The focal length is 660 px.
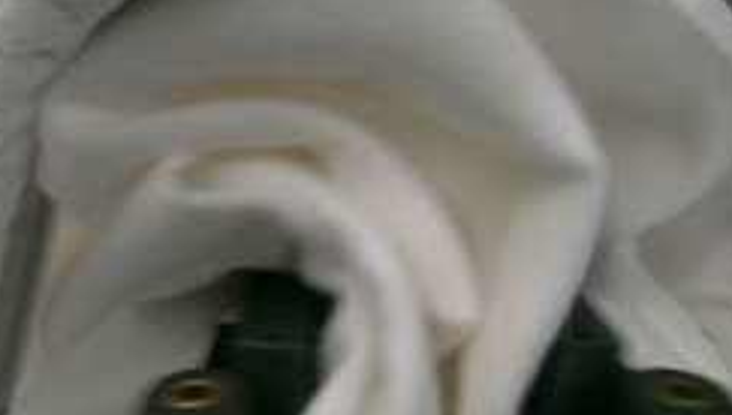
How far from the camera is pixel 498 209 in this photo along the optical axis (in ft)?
0.279

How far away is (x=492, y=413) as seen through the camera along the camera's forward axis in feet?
0.244

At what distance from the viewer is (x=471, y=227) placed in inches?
3.36

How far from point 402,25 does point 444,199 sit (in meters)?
0.022

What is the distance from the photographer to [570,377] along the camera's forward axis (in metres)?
0.072

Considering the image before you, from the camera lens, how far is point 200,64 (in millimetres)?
83

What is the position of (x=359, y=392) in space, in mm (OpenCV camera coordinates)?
(-1, 21, 72)

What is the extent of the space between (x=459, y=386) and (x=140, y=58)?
0.056 m

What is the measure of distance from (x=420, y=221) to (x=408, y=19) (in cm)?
2.4

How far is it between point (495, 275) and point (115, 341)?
0.053 m

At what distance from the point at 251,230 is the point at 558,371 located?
0.040 metres

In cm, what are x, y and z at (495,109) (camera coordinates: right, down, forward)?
(1.6, -1.2, 8.2)

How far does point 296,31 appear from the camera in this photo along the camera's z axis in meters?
0.080

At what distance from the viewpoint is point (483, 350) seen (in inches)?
3.02

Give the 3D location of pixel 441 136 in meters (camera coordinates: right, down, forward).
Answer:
(0.009, -0.009, 0.085)

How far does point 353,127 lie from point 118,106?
0.102 feet

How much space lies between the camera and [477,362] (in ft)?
0.251

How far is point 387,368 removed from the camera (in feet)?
0.238
